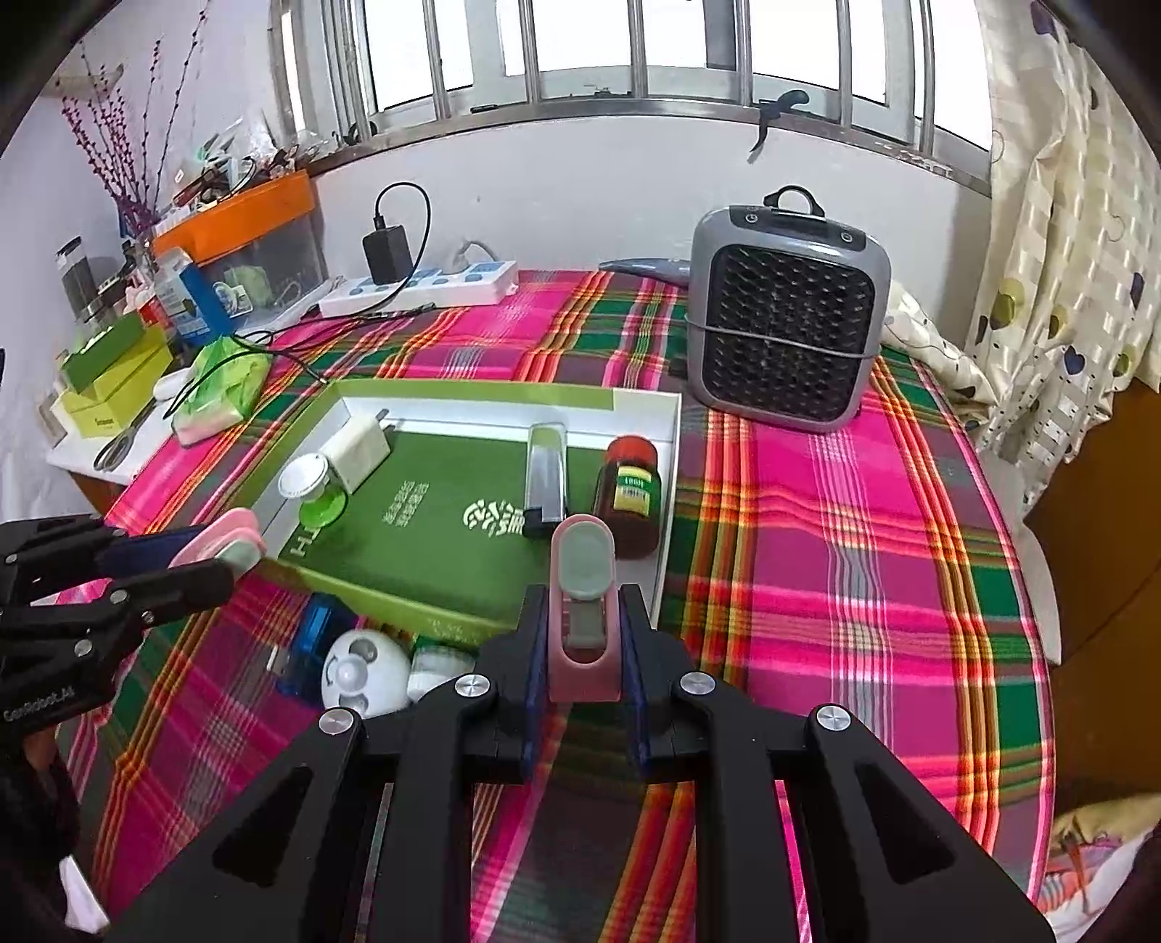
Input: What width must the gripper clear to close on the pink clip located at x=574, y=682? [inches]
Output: 0.7 in
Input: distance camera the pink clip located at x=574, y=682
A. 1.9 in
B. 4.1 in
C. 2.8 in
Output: B
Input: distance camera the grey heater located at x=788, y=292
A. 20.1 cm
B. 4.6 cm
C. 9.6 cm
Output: A
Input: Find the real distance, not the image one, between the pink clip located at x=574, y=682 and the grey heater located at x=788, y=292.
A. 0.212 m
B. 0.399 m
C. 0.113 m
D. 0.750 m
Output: A
